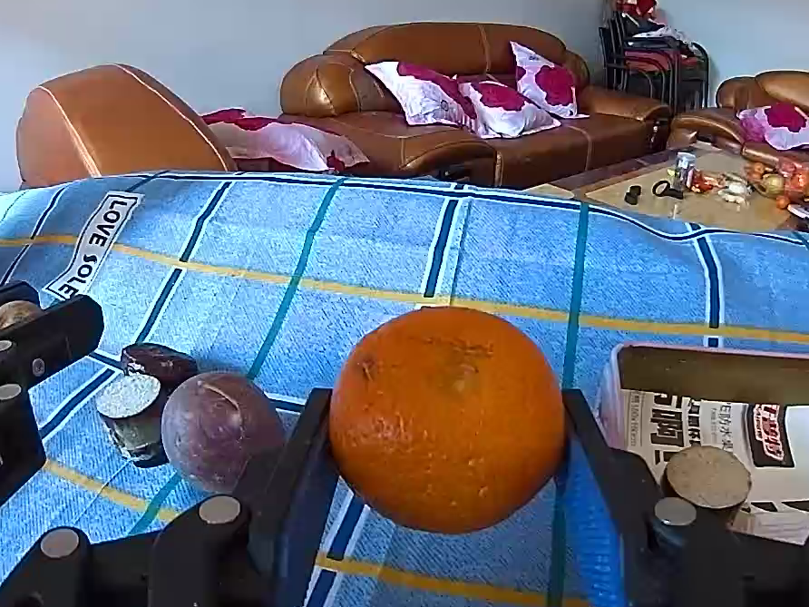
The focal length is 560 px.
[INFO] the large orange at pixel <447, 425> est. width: 4.4 cm
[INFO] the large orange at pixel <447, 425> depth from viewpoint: 9.2 cm
